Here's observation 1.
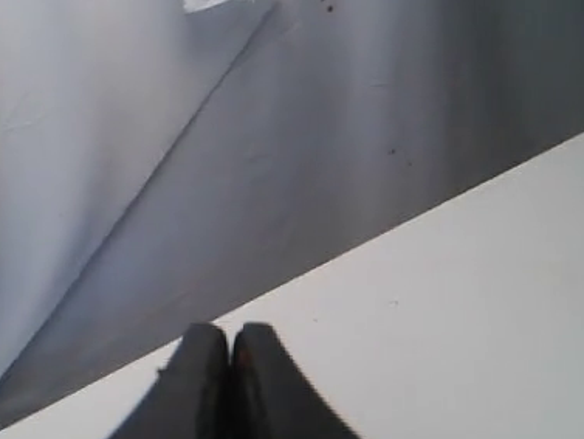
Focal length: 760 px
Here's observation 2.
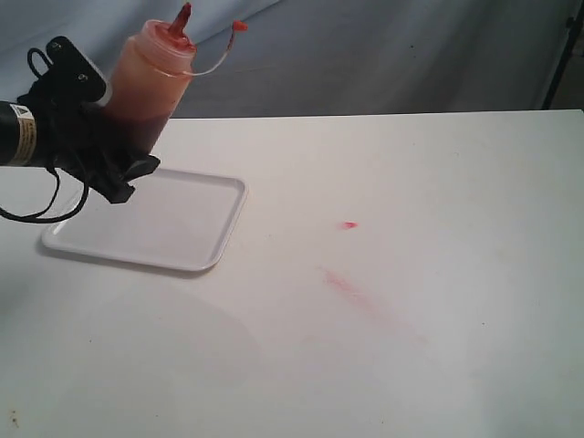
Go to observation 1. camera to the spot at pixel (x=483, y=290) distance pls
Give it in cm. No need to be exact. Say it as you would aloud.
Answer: fifty-seven centimetres
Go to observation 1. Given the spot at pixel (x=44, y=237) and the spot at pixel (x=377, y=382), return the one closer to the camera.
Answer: the spot at pixel (x=377, y=382)
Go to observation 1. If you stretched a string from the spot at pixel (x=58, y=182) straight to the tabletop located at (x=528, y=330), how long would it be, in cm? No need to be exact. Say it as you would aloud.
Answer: eighty-five centimetres
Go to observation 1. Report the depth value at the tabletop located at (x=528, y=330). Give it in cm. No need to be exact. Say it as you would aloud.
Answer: fifty centimetres
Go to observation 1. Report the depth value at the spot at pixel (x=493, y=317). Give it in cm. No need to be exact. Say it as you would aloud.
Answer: fifty-three centimetres
